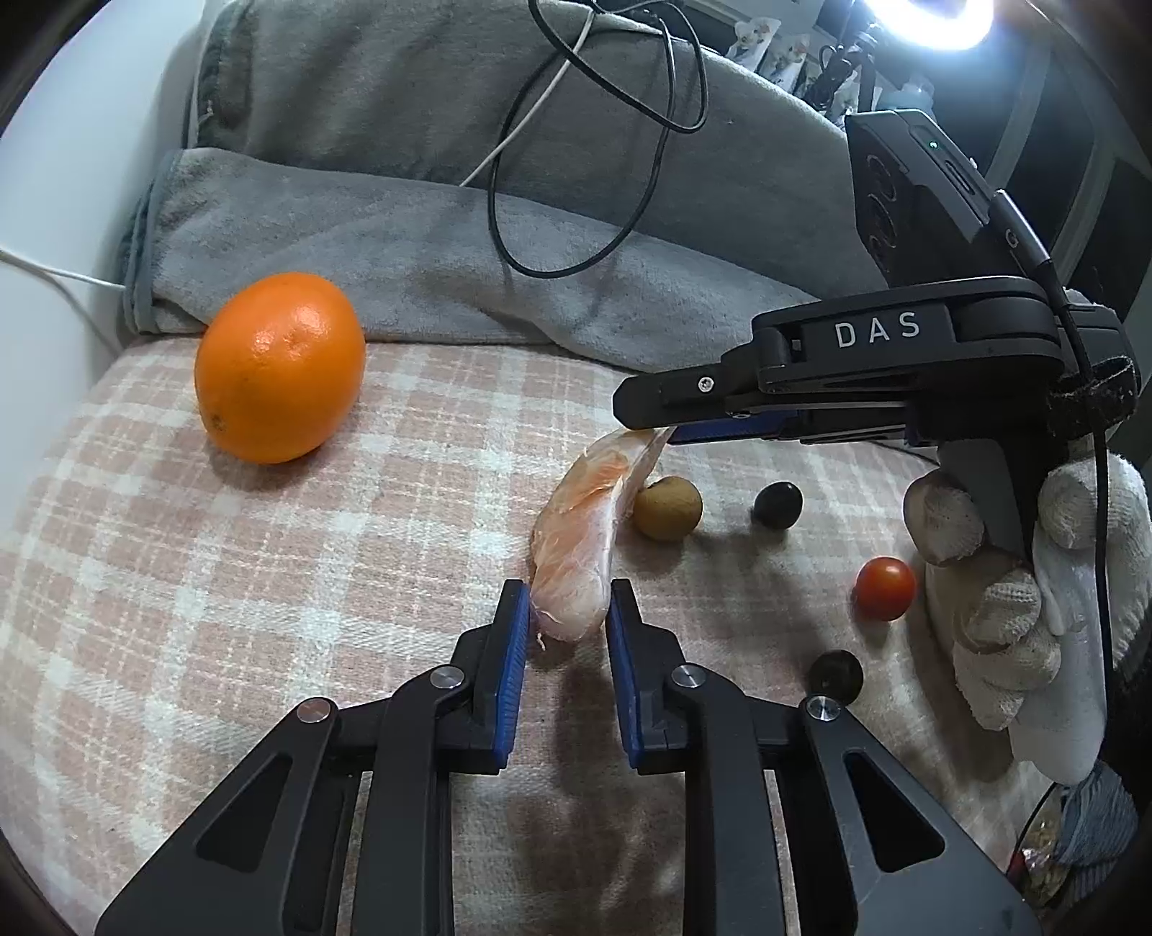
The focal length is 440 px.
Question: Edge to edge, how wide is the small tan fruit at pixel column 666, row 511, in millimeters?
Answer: 27 mm

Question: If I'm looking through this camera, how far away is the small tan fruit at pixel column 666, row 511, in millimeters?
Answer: 158 mm

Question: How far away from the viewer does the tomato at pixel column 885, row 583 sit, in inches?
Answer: 6.5 in

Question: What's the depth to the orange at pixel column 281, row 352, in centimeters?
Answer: 10.8 cm

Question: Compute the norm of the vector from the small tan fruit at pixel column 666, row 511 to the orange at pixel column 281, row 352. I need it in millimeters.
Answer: 140 mm

